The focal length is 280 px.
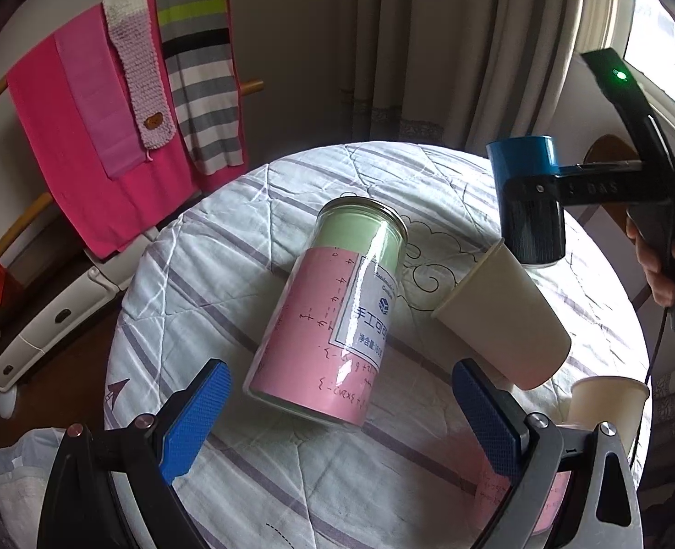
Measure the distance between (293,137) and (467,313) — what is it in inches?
48.77

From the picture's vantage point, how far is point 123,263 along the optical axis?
2.790ft

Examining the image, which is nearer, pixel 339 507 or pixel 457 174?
pixel 339 507

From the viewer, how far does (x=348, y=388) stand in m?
0.12

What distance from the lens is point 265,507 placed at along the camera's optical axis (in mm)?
125

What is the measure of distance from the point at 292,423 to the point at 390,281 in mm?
106

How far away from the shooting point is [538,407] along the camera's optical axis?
0.15m

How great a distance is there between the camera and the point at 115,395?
158mm

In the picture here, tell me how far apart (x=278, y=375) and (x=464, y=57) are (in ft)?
2.81

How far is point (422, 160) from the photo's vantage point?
310 mm

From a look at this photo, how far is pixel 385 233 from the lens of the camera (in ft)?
0.56

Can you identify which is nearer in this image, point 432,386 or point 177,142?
point 432,386

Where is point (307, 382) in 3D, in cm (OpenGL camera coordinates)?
(-1.3, -4.7, -11.5)

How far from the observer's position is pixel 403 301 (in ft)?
0.67

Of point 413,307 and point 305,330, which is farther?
point 413,307

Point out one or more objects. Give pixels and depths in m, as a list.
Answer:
- paper cup [502,319]: 0.147 m
- quilted striped tablecloth [199,273]: 0.221 m

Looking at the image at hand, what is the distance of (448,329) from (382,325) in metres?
0.08

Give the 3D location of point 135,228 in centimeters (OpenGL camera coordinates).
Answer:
(-69.1, 16.5, -78.1)
